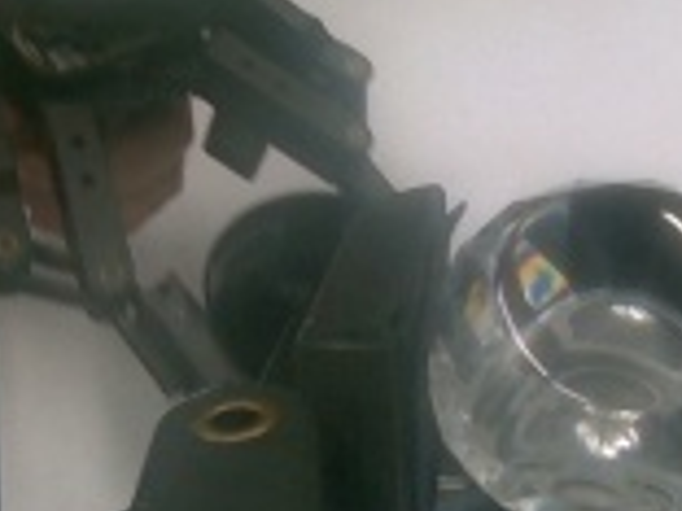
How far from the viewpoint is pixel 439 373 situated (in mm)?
88

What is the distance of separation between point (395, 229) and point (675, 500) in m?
0.038

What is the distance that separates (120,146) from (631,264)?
0.190 metres

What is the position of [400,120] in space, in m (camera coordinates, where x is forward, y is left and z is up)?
(0.422, -0.027, 0.060)

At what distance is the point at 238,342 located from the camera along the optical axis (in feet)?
0.736

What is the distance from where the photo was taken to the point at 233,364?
0.221 m

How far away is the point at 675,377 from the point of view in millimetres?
82

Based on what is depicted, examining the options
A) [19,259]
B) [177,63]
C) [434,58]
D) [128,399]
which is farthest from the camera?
[434,58]

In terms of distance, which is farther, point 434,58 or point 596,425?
point 434,58

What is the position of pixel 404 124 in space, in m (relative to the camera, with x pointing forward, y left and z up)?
(0.420, -0.029, 0.058)

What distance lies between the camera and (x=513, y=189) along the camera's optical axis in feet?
1.250

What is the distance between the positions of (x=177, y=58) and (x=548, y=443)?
19.1 centimetres

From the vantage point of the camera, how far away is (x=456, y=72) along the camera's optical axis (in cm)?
45.0

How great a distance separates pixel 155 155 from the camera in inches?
10.65

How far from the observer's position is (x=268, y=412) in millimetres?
76

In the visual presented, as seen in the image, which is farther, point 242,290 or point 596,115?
point 596,115

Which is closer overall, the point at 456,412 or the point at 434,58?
the point at 456,412

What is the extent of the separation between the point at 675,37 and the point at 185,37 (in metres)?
0.306

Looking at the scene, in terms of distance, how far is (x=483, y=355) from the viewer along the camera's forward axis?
87 mm

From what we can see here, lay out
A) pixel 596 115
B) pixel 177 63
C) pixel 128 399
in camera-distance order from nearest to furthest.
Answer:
pixel 177 63
pixel 128 399
pixel 596 115

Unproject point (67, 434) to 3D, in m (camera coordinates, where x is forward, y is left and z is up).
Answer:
(0.310, 0.080, -0.054)

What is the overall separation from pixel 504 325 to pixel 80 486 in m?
0.233

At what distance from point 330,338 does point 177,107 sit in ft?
0.655
